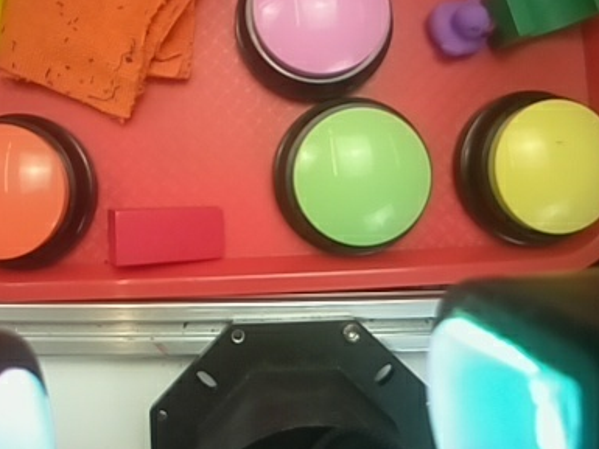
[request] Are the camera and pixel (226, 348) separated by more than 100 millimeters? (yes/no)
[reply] yes
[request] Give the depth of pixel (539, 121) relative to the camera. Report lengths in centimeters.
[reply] 27.4 centimeters
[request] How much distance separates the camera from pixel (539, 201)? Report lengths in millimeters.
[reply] 276 millimeters
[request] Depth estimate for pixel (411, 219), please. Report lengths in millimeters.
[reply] 273 millimeters
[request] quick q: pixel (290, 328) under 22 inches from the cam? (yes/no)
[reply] yes
